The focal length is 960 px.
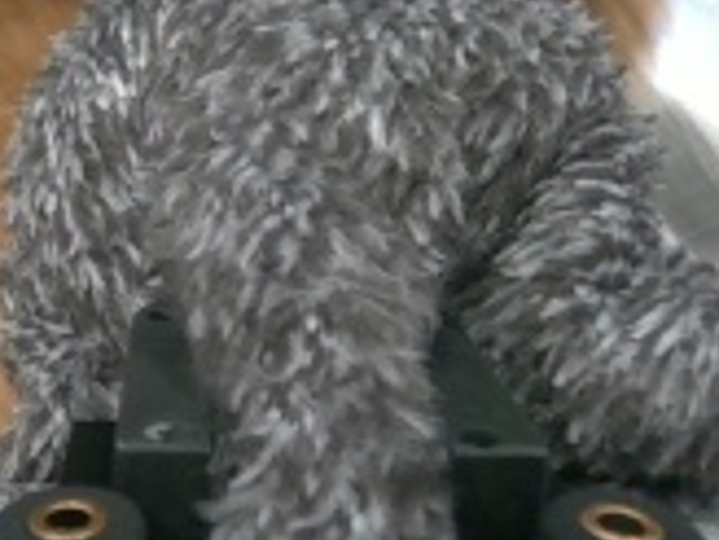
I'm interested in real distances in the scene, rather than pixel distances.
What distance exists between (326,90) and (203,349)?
2.9cm

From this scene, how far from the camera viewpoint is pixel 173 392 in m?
0.078

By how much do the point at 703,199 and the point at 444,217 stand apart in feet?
0.691

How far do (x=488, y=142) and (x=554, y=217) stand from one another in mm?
11

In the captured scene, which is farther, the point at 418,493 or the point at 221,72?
the point at 221,72

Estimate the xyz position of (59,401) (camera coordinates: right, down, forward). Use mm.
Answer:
(-31, 13, 94)

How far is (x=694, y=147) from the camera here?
0.975 ft

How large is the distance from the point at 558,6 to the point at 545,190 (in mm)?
26

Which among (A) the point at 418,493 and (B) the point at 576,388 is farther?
(B) the point at 576,388

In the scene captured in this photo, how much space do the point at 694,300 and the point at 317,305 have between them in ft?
0.140

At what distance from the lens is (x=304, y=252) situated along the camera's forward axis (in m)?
0.082

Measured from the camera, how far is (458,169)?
95mm

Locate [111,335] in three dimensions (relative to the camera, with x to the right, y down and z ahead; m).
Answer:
(-0.025, 0.007, 0.094)

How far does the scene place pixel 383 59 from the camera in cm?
9.7

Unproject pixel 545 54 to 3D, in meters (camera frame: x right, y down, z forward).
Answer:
(0.019, -0.023, 0.107)

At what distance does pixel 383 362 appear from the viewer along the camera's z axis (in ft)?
0.251

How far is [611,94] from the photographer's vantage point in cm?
11.4

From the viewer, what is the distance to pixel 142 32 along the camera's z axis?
103 millimetres

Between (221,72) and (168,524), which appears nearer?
(168,524)

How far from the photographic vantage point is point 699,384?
9.4 centimetres
